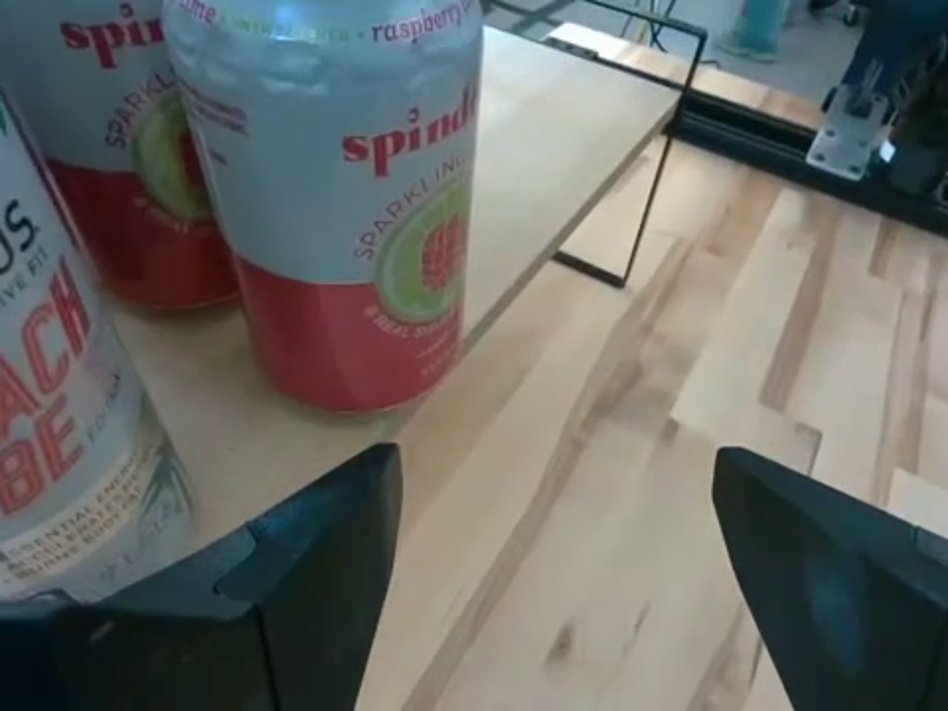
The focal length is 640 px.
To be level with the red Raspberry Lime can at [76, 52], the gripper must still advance 6.1 cm.
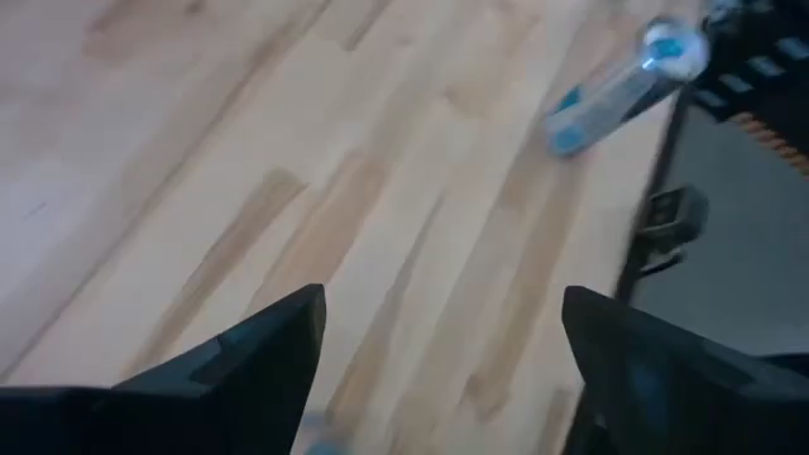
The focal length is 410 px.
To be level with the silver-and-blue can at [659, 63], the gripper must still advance 20.8 cm.
